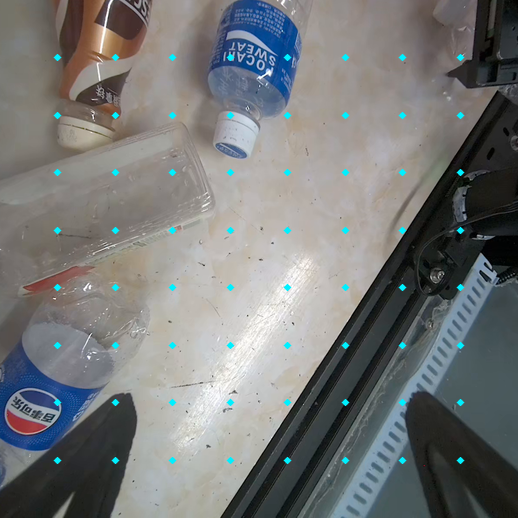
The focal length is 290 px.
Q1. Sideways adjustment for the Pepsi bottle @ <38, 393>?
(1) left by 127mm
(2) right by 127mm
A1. (1) left by 127mm

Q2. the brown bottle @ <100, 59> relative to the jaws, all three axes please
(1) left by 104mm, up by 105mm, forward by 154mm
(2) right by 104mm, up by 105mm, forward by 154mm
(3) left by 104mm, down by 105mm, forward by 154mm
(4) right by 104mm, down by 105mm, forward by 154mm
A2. (1) left by 104mm, up by 105mm, forward by 154mm

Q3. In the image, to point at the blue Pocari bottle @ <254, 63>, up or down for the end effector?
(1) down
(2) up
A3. (2) up

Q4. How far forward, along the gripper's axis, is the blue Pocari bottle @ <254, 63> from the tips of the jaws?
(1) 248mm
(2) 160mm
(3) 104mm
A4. (2) 160mm

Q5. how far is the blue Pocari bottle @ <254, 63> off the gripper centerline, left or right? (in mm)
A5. left by 7mm

